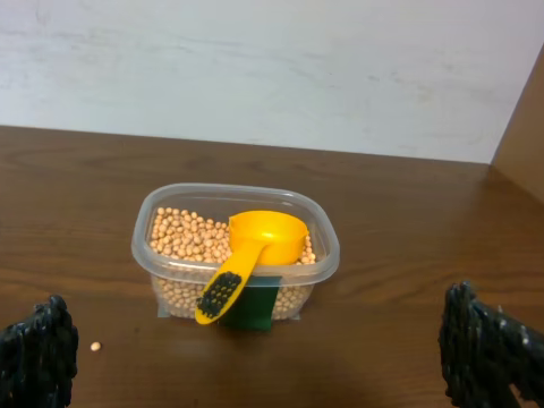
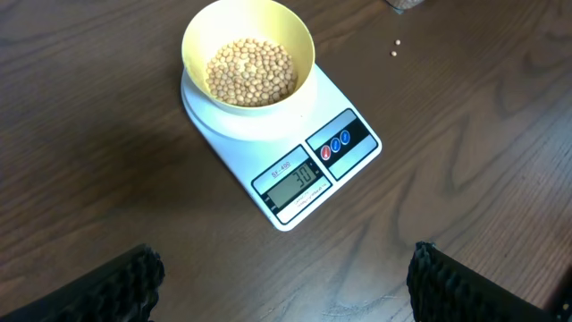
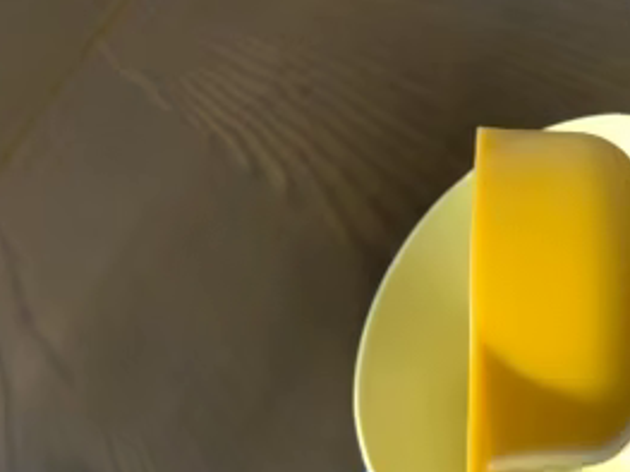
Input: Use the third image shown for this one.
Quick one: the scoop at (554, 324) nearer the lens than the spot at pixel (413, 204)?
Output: Yep.
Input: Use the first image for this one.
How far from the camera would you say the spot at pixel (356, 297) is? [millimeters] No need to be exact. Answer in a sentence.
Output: The depth is 351 mm.
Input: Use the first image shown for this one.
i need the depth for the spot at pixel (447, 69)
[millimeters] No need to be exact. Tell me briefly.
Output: 608 mm or so.
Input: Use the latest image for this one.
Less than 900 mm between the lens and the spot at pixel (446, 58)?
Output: Yep.
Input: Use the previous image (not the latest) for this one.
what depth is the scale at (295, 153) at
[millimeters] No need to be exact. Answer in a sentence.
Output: It's roughly 302 mm from the lens.
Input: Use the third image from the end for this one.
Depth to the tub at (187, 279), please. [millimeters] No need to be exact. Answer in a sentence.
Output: It's roughly 243 mm from the lens.
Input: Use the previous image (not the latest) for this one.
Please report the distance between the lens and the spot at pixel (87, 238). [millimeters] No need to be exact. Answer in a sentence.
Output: Its depth is about 273 mm.
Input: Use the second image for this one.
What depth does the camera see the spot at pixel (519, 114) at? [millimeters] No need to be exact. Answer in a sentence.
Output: The depth is 381 mm.
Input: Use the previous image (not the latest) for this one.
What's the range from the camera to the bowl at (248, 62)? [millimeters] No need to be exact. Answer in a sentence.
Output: The bowl at (248, 62) sits about 296 mm away.
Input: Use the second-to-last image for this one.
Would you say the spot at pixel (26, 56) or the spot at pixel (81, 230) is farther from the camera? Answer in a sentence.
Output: The spot at pixel (26, 56) is the more distant one.
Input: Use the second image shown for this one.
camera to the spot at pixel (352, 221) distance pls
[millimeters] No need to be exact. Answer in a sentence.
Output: The camera is 310 mm from the spot at pixel (352, 221).
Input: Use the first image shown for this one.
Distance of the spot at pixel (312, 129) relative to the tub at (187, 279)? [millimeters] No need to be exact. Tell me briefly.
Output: Close to 437 mm.
